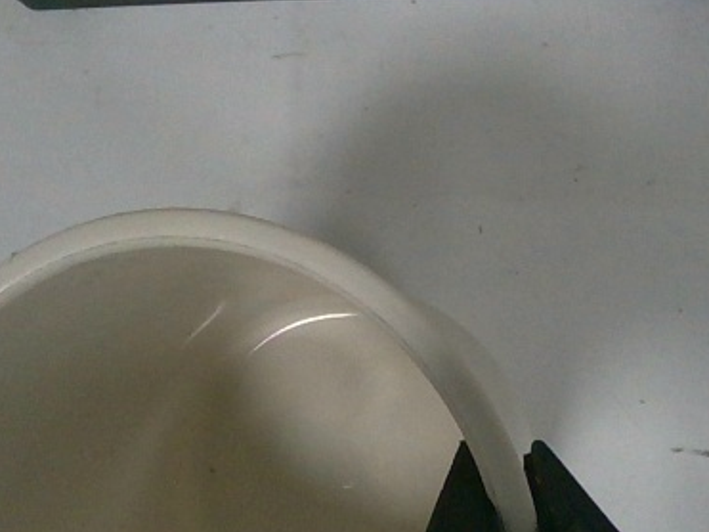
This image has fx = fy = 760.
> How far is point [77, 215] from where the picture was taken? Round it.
Point [77, 215] lies at roughly 0.24 m from the camera.
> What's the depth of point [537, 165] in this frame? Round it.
The scene depth at point [537, 165] is 0.21 m.
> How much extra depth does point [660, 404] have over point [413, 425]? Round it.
Measured from the camera, point [660, 404] sits behind point [413, 425] by 0.03 m.
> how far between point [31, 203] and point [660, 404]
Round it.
The distance of point [31, 203] from point [660, 404] is about 0.19 m.
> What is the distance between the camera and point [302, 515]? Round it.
From where the picture was taken, point [302, 515] is about 0.16 m away.
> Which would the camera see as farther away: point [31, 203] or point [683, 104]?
Of point [31, 203] and point [683, 104], the one with the larger depth is point [31, 203].
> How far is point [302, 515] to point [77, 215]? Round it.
The straight-line distance between point [302, 515] and point [77, 215] is 0.12 m.
